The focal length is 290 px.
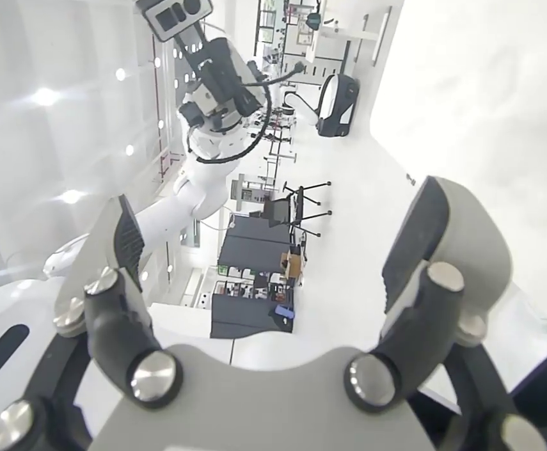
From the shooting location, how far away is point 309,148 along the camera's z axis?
4927 mm

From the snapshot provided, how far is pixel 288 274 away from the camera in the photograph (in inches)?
208.79

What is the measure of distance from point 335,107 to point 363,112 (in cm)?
31.6

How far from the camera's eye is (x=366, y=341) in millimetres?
2275

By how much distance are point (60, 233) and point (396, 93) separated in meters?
6.176

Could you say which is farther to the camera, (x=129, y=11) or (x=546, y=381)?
(x=129, y=11)

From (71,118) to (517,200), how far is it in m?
6.252

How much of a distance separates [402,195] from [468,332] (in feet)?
6.443

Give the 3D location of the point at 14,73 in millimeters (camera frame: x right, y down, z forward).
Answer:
(-3847, -2248, 3790)

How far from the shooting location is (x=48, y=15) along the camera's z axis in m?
3.995

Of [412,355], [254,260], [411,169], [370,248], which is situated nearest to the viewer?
[412,355]

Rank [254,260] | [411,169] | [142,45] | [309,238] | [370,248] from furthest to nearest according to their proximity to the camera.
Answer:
[142,45] > [254,260] > [309,238] > [370,248] > [411,169]

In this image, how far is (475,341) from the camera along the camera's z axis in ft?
0.253

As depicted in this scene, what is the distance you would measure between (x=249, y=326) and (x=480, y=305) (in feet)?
18.895

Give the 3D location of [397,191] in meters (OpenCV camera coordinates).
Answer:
(0.841, -0.247, 1.941)

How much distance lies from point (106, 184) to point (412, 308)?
6.904 meters

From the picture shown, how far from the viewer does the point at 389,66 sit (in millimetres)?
583

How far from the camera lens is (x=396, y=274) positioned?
0.304 feet

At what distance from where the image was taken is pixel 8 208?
4.202 metres

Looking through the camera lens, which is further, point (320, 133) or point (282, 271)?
point (282, 271)

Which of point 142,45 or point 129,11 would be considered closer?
point 129,11

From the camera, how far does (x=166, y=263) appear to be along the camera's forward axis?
6333 mm

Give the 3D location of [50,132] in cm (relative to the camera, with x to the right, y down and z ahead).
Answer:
(-375.9, -157.2, 447.9)
